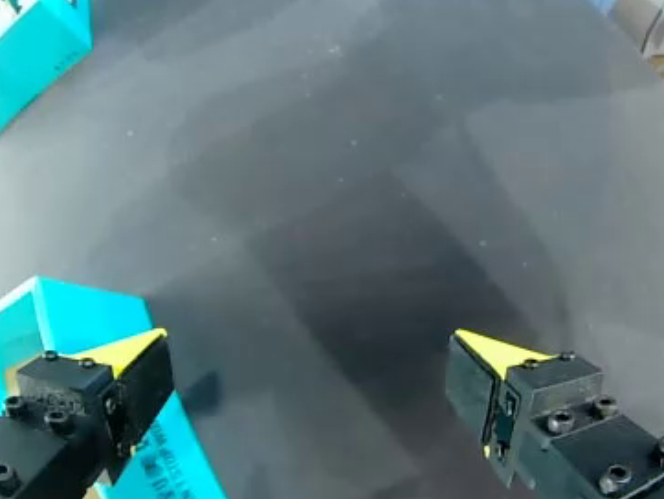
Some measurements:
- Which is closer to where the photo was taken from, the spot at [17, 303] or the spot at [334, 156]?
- the spot at [17, 303]
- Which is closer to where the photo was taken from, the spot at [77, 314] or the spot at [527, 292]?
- the spot at [77, 314]
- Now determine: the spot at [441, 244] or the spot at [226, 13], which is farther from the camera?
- the spot at [226, 13]
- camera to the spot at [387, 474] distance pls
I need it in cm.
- roughly 29.8cm
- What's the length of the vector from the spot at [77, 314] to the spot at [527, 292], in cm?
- roughly 37.2cm
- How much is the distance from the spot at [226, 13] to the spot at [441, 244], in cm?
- roughly 39.1cm
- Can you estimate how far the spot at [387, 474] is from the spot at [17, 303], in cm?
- roughly 33.9cm
